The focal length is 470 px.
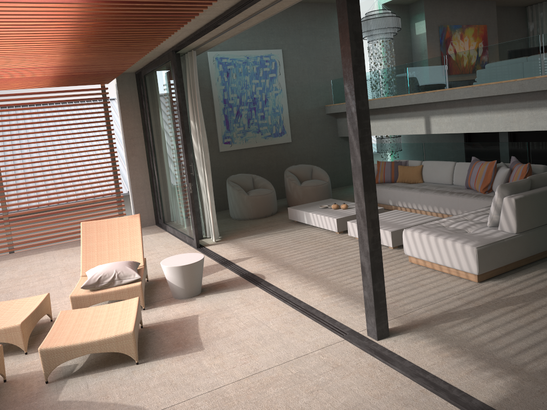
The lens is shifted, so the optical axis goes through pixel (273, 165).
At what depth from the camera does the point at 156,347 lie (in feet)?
13.1

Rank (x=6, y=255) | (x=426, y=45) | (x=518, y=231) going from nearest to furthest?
(x=518, y=231) → (x=6, y=255) → (x=426, y=45)

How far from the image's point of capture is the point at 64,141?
13.9 m

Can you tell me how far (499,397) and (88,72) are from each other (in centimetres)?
644

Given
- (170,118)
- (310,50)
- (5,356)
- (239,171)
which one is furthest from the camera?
(310,50)

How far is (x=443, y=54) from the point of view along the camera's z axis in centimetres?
1194

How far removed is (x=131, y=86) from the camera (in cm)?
893

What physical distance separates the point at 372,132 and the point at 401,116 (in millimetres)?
975

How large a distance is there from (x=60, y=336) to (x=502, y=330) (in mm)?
3444

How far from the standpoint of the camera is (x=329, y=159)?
11.1 metres

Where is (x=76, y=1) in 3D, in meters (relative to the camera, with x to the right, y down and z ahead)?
(-1.41, -1.17, 3.38)

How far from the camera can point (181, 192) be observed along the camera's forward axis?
7.38 metres

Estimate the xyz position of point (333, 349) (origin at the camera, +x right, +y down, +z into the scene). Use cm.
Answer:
(46, 142, 362)

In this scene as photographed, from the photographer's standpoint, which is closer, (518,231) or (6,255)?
(518,231)

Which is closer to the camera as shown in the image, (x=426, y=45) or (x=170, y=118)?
(x=170, y=118)

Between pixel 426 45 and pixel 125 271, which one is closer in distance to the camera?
pixel 125 271

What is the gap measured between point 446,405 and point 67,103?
53.1 feet

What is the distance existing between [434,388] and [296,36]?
8.75m

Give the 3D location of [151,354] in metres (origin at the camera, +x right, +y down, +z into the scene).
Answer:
(-1.00, 1.55, 3.87)

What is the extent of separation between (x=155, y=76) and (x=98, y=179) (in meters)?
5.40

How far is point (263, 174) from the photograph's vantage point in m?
10.3

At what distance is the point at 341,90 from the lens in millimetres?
10703

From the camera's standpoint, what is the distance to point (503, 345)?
3.38 m
